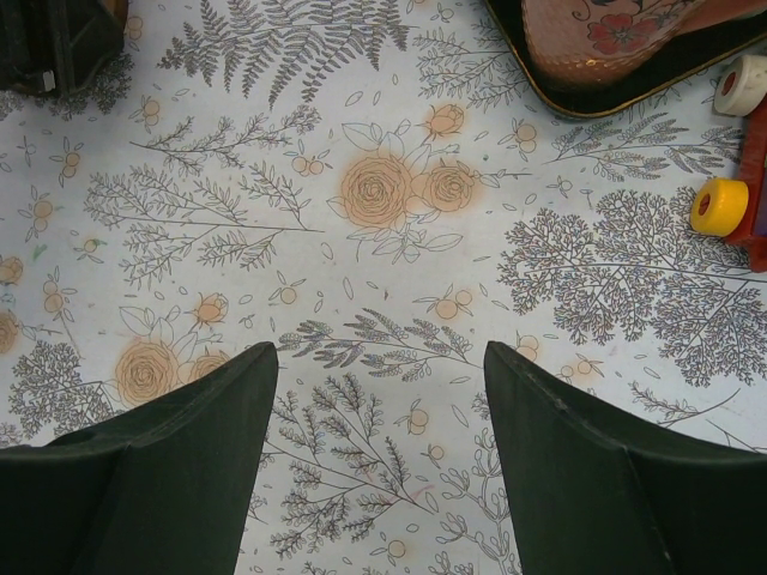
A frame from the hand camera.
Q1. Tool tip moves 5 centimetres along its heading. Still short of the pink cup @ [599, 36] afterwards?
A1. Yes.

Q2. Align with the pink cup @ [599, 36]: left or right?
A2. Right.

